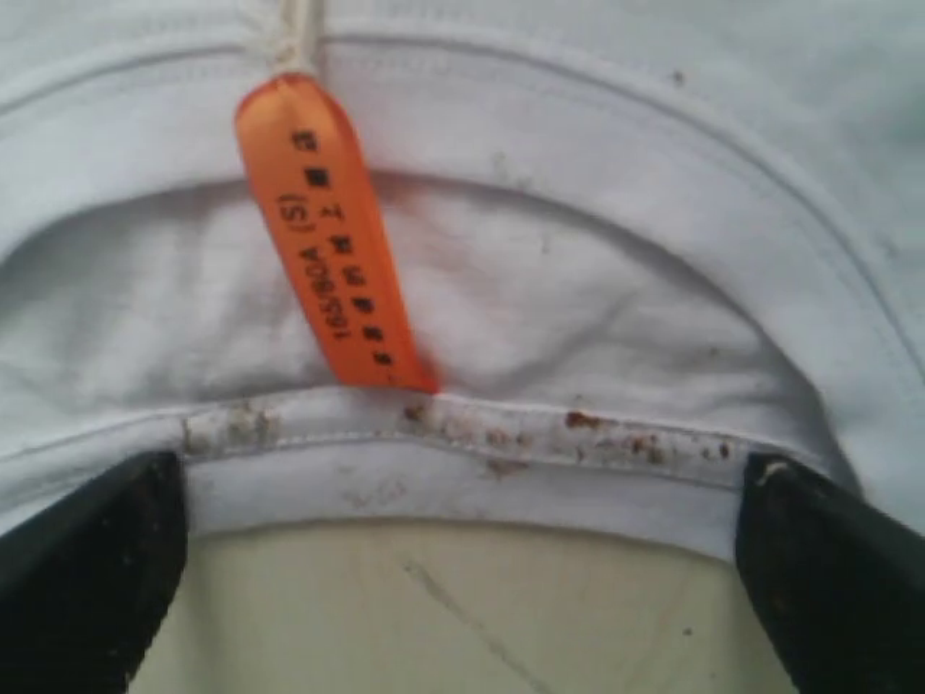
**I'm wondering whether the orange neck tag is less wide than 1 inch. (yes/no)**
yes

**Give me the depth of the collar. (Unit: inches)**
roughly 4.5 inches

**How long is the orange neck tag, measured along its longest visible side? (Unit: inches)**
roughly 1.8 inches

